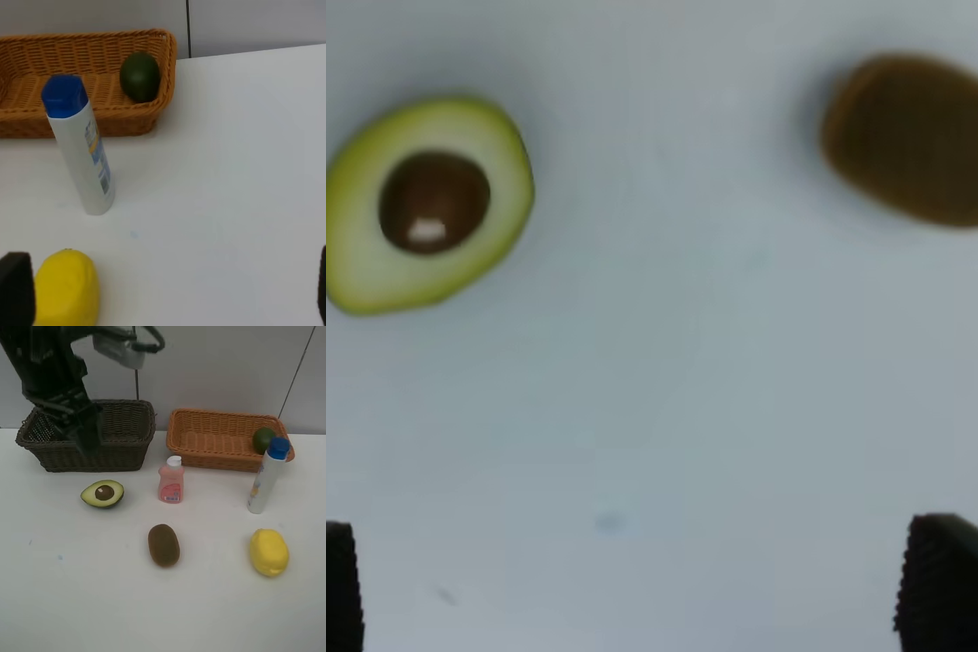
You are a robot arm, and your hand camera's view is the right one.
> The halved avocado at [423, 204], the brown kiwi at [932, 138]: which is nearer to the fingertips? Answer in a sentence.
I'd say the halved avocado.
